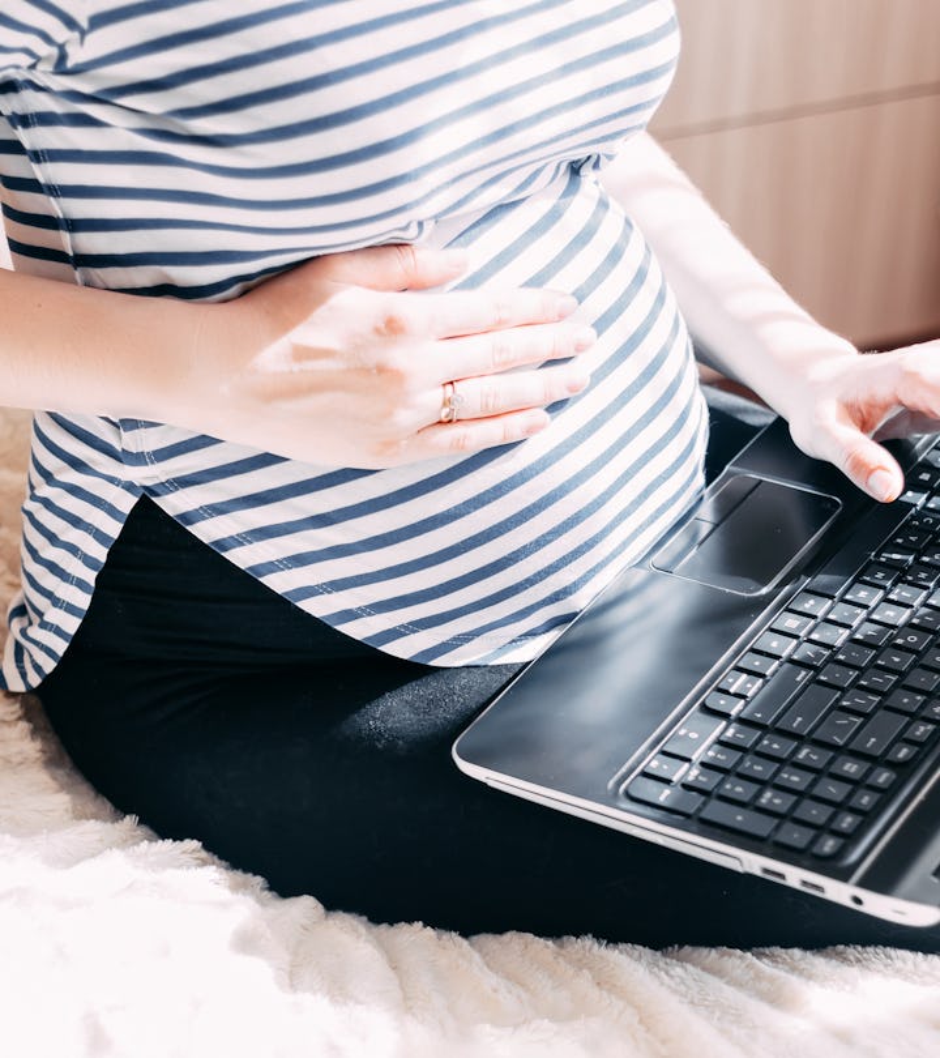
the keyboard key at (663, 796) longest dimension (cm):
3.1
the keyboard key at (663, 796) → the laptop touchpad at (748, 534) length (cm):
19.8
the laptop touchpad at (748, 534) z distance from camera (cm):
106.3
